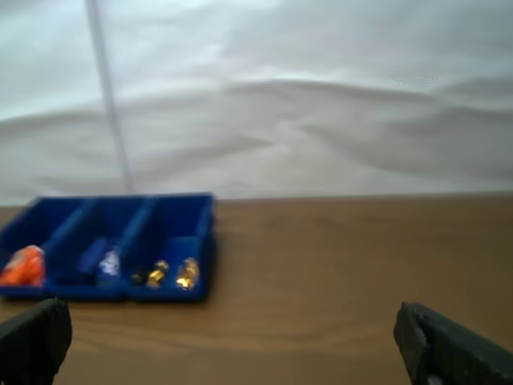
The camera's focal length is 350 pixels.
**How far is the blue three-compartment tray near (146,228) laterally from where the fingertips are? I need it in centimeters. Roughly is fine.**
left by 13 centimeters

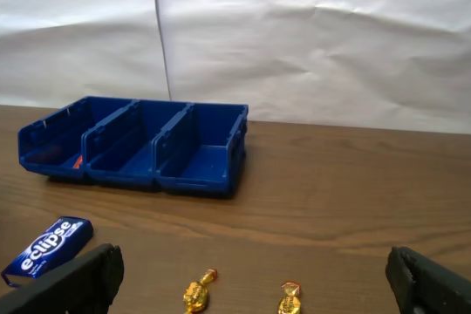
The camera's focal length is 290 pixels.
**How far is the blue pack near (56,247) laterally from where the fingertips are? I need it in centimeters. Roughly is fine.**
left by 21 centimeters

